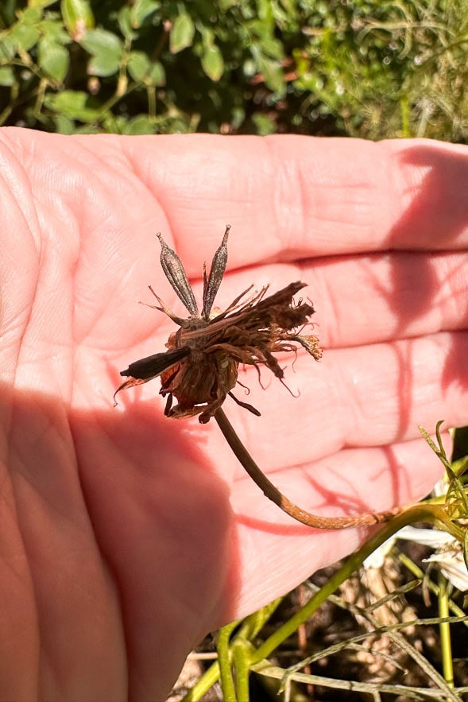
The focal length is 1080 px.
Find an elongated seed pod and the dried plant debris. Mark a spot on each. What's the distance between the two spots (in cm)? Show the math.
Elongated seed pod: at (215, 275), depth ≈ 17.8 cm
Dried plant debris: at (220, 339), depth ≈ 17.0 cm
Gap across the image ≈ 1.1 cm
Depth gap = 17.8 - 17.0 = 0.8 cm
Distance = sqrt(gap across the image^2 + depth gap^2) = sqrt(1.1^2 + 0.8^2) = 1.4 cm
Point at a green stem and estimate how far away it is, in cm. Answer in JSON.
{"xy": [284, 500], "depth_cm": 18.6}
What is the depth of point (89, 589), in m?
0.189
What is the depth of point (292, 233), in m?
0.235
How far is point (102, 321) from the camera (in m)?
0.210
